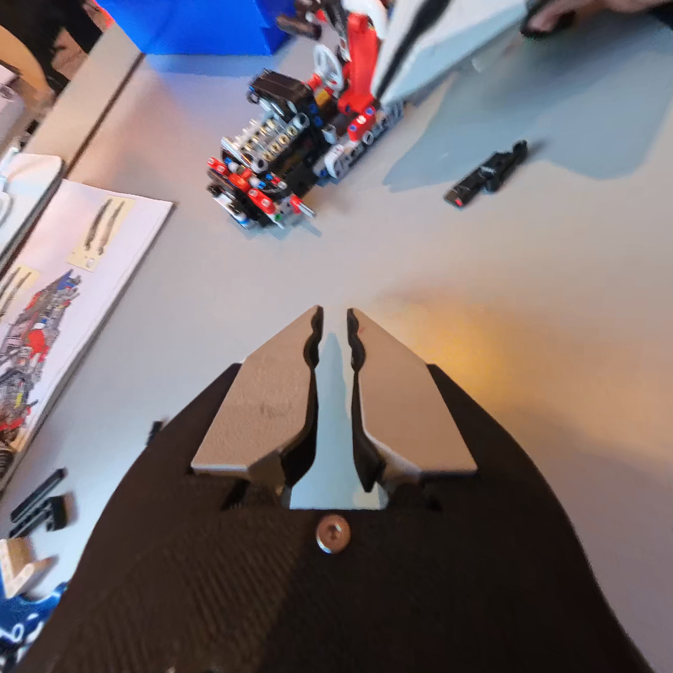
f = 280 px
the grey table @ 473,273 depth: 0.160 m
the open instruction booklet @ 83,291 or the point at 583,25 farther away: The open instruction booklet @ 83,291
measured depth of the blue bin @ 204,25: 0.304 m
